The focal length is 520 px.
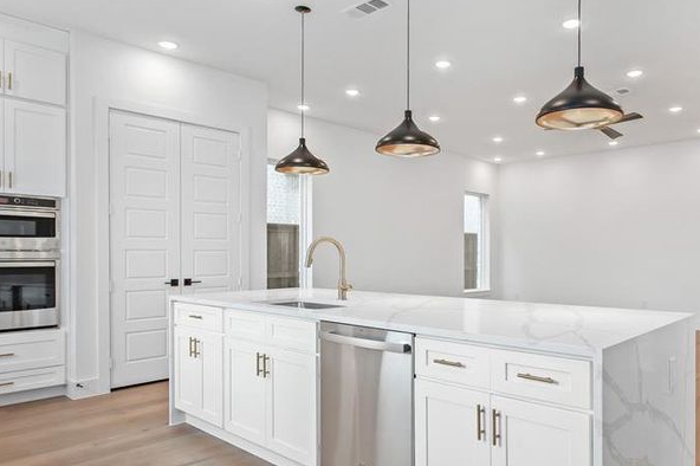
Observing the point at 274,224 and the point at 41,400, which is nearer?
the point at 41,400

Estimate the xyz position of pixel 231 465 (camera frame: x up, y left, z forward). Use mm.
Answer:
(-1334, 664, 3018)

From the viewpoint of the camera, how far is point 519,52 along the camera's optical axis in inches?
181

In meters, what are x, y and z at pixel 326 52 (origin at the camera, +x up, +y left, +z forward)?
(1.64, 0.18, 4.87)

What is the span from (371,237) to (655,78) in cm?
433

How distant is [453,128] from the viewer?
294 inches

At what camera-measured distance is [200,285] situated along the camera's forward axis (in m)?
5.25

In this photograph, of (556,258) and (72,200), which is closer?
(72,200)

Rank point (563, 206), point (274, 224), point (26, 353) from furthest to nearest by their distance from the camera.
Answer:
1. point (563, 206)
2. point (274, 224)
3. point (26, 353)

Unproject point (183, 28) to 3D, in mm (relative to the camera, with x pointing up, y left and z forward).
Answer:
(1660, 1324, 4515)

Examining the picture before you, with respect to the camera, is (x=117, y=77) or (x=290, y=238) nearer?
(x=117, y=77)

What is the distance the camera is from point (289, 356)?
9.26ft

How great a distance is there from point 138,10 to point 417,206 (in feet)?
17.4

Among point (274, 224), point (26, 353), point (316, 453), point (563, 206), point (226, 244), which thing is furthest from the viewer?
point (563, 206)

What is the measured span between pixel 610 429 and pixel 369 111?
5.74 m

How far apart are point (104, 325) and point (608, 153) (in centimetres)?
791

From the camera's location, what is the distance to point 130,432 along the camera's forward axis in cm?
365

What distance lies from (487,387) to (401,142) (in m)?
1.66

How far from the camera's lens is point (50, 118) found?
15.2 feet

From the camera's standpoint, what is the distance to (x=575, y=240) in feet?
29.5

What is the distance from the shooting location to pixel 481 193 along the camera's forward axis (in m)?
9.91

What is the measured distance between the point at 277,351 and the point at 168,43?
3.24 metres

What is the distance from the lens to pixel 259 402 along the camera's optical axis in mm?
3020
